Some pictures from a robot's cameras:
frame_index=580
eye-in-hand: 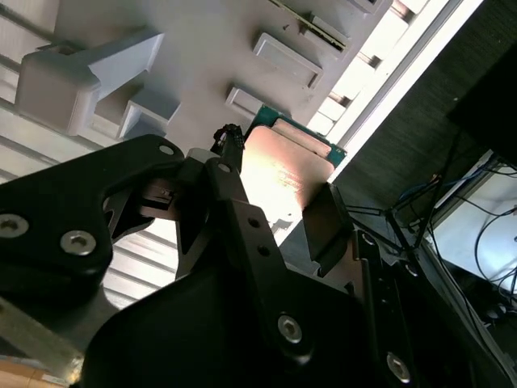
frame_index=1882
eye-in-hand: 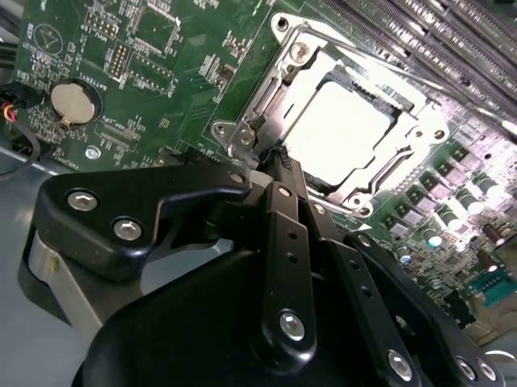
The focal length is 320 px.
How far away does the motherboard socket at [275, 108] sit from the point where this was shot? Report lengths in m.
0.149 m

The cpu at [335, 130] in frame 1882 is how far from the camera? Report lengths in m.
0.153 m

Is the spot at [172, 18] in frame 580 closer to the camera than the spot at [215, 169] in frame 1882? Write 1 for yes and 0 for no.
0

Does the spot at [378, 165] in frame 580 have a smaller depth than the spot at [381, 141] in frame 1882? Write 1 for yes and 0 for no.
0

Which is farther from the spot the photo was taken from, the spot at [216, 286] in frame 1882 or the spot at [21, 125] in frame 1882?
the spot at [21, 125] in frame 1882

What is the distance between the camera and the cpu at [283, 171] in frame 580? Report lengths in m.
0.149 m

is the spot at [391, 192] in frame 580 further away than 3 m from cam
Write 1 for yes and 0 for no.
0

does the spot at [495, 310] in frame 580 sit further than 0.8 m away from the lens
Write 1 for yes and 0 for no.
1

